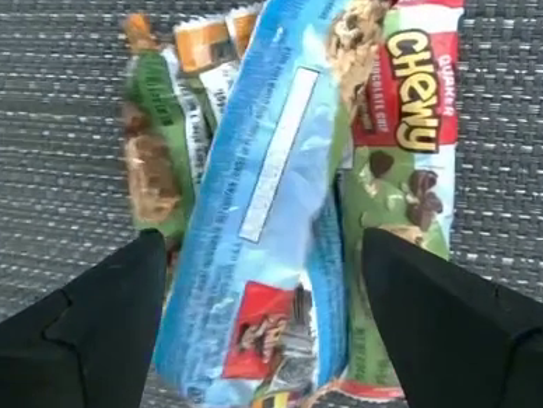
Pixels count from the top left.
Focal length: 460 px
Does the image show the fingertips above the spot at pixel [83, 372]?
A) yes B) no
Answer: A) yes
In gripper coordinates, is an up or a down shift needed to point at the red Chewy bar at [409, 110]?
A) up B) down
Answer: A) up
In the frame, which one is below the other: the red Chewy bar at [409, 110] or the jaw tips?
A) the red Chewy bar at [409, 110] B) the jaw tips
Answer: B) the jaw tips
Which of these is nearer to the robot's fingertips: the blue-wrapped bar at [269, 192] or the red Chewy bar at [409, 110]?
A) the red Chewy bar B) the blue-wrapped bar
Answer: B) the blue-wrapped bar
